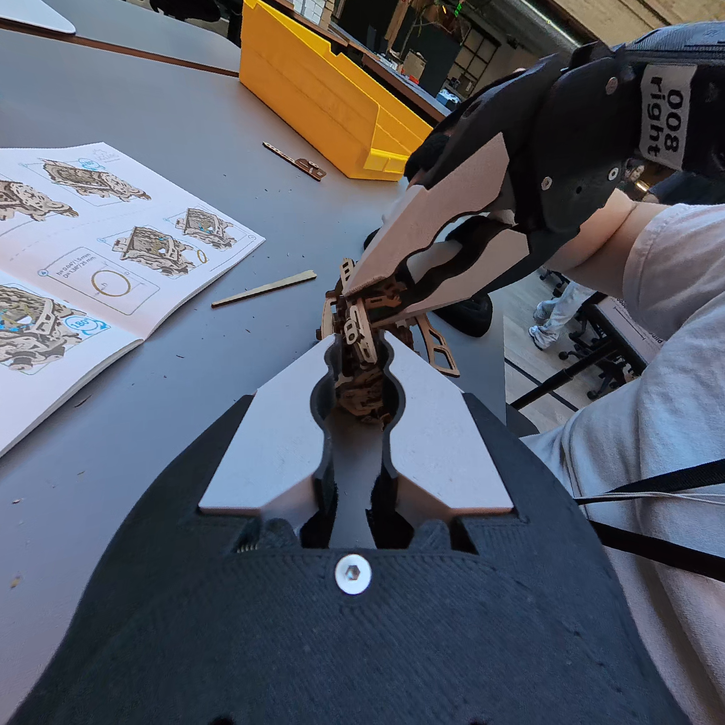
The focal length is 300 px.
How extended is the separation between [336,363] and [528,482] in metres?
0.08

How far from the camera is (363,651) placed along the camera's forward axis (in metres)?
0.04

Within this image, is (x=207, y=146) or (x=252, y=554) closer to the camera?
(x=252, y=554)

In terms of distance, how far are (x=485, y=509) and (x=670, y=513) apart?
231 millimetres

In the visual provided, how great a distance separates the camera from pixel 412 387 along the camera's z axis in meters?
0.10

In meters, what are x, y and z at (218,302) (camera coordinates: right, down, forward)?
(-0.095, -0.040, 0.201)

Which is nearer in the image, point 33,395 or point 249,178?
point 33,395

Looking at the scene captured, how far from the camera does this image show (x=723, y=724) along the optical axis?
0.15m

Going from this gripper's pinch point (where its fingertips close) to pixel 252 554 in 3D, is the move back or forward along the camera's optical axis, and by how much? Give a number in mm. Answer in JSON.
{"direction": "back", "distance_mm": 100}

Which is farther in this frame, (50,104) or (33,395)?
(50,104)

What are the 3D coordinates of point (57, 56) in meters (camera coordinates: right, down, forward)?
(-0.291, -0.291, 0.290)

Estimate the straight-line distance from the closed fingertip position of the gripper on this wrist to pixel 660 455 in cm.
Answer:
24.2

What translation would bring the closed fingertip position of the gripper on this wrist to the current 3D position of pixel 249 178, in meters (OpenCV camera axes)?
(-0.122, -0.185, 0.176)

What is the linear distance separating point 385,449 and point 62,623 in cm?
11.9

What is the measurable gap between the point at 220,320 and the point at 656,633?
1.074 ft

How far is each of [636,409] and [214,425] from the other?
330 millimetres

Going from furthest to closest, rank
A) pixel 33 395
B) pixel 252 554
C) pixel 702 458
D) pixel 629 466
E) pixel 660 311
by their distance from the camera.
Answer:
pixel 660 311
pixel 629 466
pixel 702 458
pixel 33 395
pixel 252 554

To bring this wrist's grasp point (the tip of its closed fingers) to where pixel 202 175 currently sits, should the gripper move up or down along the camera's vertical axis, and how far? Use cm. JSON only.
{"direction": "up", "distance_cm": 16.2}

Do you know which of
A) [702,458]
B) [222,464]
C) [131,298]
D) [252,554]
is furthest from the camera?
[702,458]

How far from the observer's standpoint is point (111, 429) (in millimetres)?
133

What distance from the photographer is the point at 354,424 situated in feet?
0.65

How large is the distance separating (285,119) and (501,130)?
50.1 cm

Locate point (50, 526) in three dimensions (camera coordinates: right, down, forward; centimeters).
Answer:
(-11.0, 5.8, 10.7)

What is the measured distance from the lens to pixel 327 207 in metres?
0.38

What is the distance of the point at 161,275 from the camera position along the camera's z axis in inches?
7.27

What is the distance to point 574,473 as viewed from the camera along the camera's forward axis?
273mm

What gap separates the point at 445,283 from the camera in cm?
16.9
